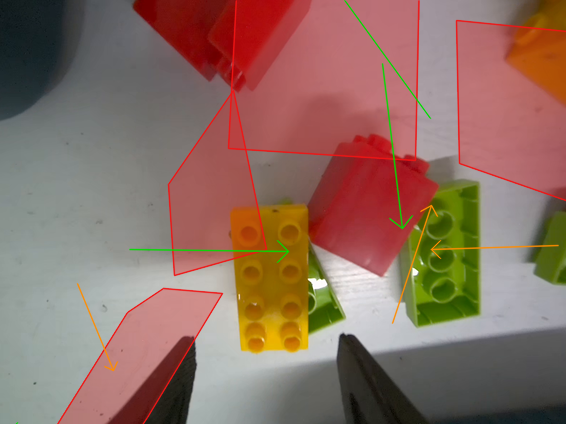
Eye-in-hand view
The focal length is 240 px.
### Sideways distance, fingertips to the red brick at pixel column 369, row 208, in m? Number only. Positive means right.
0.038

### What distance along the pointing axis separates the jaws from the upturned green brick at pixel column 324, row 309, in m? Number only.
0.029

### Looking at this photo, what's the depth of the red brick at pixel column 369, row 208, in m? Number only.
0.088

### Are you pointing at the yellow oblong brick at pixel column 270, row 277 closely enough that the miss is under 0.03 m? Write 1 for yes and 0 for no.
1

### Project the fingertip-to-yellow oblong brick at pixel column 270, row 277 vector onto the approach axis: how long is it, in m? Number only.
0.020

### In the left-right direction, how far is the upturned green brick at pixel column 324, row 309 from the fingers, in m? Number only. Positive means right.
0.030

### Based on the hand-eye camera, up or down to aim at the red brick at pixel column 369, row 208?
up

